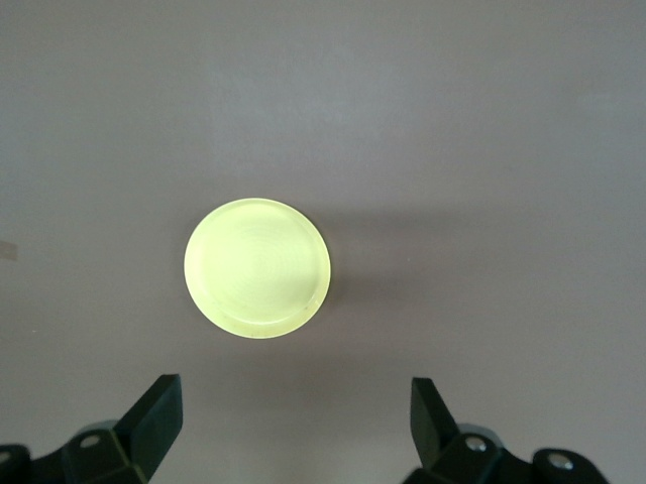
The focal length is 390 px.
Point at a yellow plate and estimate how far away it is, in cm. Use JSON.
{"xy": [256, 259], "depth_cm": 50.6}
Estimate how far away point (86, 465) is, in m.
0.096
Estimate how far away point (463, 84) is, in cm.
46.4
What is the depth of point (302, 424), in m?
0.559
